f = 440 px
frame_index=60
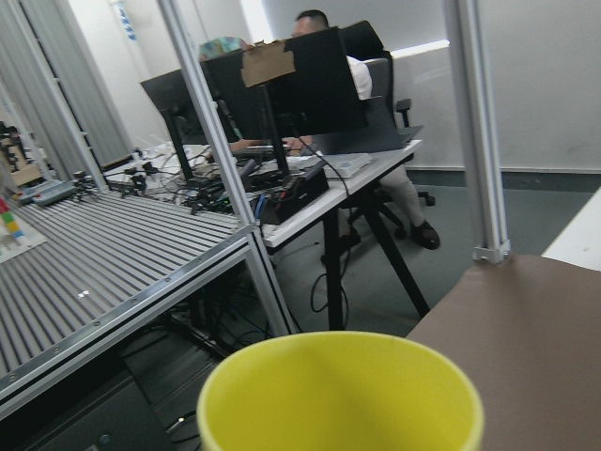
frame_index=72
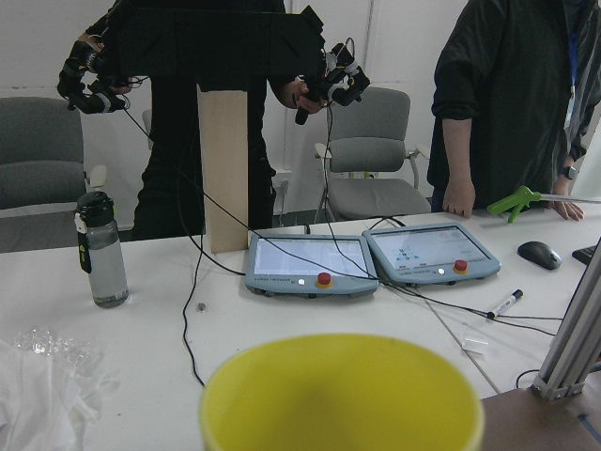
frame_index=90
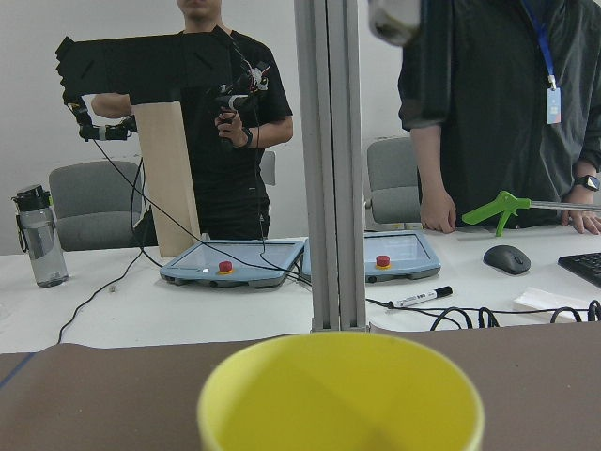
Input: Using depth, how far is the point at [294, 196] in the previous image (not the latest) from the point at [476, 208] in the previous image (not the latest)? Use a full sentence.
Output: distance from the point at [294, 196] in the previous image (not the latest) to the point at [476, 208] in the previous image (not the latest) is roughly 1.364 m
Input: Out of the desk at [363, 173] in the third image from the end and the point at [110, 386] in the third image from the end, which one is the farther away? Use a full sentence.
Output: Comparing the point at [110, 386] in the third image from the end and the desk at [363, 173] in the third image from the end, the more distant object is the desk at [363, 173] in the third image from the end.
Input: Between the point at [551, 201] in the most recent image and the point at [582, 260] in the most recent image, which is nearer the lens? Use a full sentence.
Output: Comparing the point at [582, 260] in the most recent image and the point at [551, 201] in the most recent image, the smaller distance from the camera belongs to the point at [582, 260] in the most recent image.
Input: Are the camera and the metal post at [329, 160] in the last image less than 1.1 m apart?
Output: Yes
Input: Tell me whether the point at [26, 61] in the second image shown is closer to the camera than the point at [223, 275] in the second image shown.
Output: No
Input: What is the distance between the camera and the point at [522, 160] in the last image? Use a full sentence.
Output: The distance between the camera and the point at [522, 160] in the last image comes out to 1.130 m.
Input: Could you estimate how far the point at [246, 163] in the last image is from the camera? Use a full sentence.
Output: The distance between the lens and the point at [246, 163] in the last image is 1.453 m.
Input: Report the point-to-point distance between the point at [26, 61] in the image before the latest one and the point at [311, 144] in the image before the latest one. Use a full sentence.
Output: The distance separating the point at [26, 61] in the image before the latest one and the point at [311, 144] in the image before the latest one is roughly 1.407 m.
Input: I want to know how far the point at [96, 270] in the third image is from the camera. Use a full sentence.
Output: The point at [96, 270] in the third image sits 1.114 m from the camera.
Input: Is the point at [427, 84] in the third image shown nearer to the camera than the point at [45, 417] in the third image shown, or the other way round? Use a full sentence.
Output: The point at [45, 417] in the third image shown and the point at [427, 84] in the third image shown differ in depth, and the closer of them is the point at [45, 417] in the third image shown.
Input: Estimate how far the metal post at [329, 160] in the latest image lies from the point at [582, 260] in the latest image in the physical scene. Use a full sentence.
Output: A string stretched from the point at [582, 260] in the latest image to the metal post at [329, 160] in the latest image would measure 0.739 m.
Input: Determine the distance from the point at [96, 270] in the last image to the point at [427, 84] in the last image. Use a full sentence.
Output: The direct distance between the point at [96, 270] in the last image and the point at [427, 84] in the last image works out to 0.989 m.
